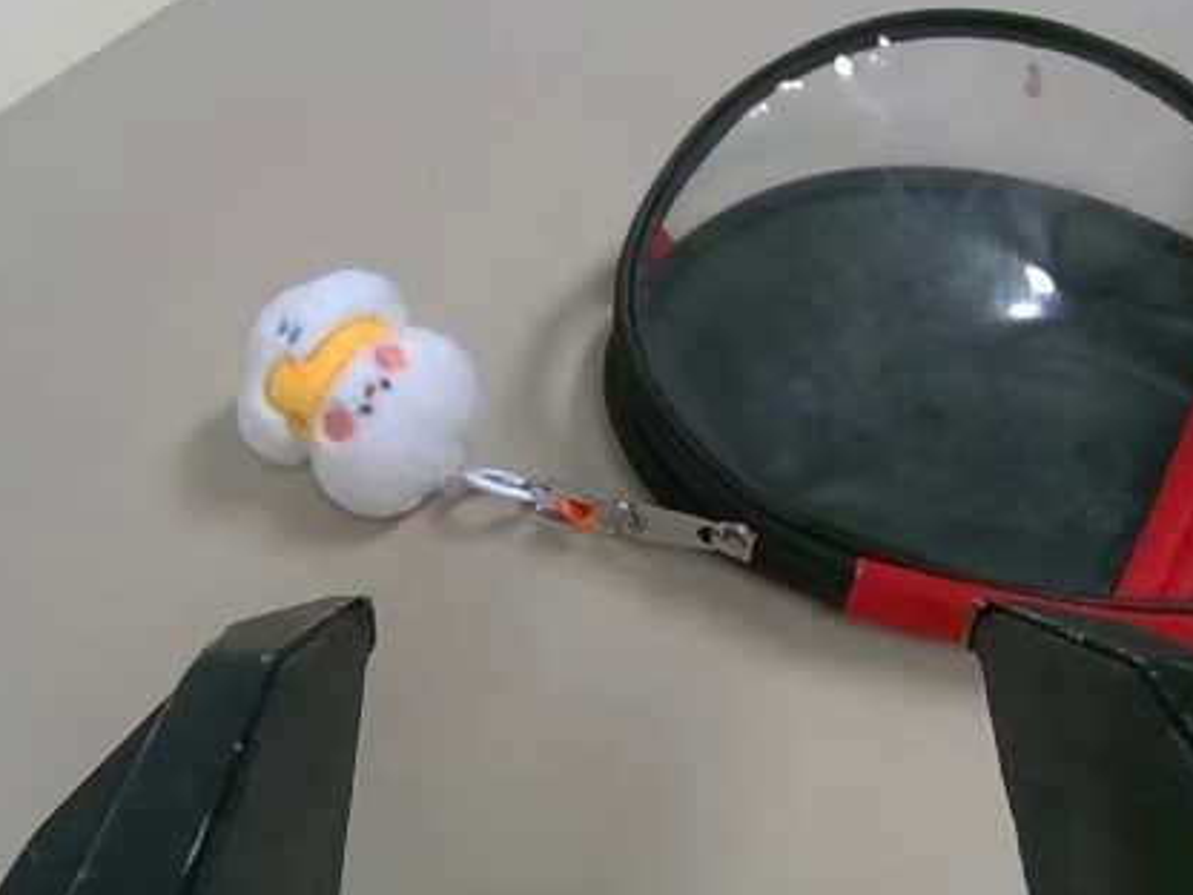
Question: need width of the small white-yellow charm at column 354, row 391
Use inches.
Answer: 2.2 inches

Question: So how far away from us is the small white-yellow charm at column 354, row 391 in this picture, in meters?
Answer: 0.243 meters

